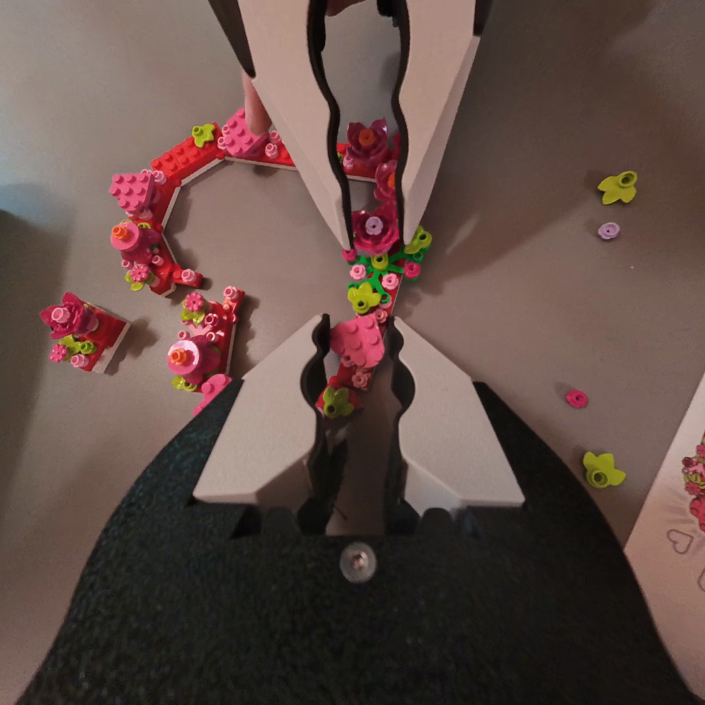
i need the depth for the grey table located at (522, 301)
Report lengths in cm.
Estimated at 14.6 centimetres.
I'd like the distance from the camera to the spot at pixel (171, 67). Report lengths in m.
Estimated at 0.216 metres.
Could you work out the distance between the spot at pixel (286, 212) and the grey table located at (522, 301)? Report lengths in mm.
Roughly 137 millimetres.
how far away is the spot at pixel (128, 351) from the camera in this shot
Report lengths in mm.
177 millimetres or so.
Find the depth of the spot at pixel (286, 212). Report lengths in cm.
Close to 17.8 centimetres.
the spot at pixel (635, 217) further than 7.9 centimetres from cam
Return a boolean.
true
